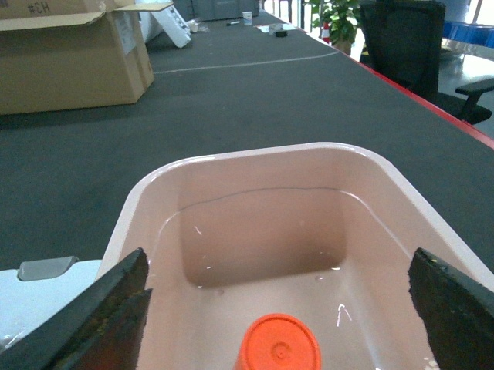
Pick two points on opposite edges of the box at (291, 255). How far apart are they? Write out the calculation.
Physical span ≈ 23.7 cm
Edges: (103, 256), (475, 255)
Span in pixels = √((475 − 103)² + (256 − 255)²) = 372 px
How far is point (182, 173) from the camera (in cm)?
30.4
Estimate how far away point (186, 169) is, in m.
0.303
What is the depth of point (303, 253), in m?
0.360
